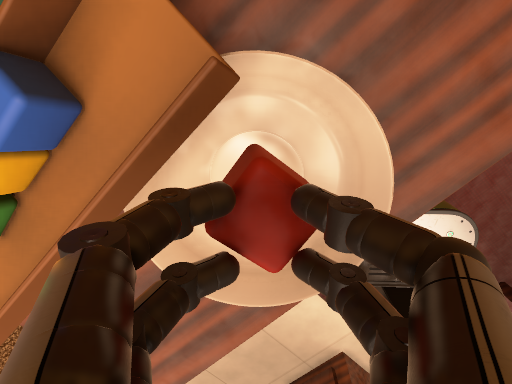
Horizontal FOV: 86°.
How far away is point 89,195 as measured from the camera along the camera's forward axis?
217mm

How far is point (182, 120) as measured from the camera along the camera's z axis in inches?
6.53

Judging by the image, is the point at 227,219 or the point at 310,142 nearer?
the point at 227,219

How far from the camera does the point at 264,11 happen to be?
27.5 centimetres

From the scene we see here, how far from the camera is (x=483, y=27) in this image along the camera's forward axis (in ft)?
0.897

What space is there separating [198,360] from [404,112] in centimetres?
48.1

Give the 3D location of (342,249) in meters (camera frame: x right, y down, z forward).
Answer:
(0.031, 0.021, 0.100)

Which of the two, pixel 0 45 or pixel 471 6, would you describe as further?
pixel 471 6

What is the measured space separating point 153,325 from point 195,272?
0.028 m

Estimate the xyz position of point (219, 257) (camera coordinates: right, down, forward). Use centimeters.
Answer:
(-1.7, 3.1, 13.2)

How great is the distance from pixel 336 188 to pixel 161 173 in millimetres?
199

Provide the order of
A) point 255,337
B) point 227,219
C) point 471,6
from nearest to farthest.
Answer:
point 227,219, point 471,6, point 255,337

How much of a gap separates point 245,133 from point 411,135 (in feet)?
0.620

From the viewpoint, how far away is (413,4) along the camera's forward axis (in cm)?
26.8

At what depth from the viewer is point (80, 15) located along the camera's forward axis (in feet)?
0.624

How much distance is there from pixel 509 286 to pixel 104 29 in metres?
1.725

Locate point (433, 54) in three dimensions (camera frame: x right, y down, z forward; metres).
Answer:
(0.182, -0.141, 0.284)

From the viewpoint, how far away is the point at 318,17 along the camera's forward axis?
27.5 centimetres

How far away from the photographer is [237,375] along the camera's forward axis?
1556 mm

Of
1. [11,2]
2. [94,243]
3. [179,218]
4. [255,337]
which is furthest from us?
[255,337]

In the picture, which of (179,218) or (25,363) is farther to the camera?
(179,218)

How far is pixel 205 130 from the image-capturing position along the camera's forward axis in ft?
0.996

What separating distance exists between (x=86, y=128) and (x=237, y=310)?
32.8 cm
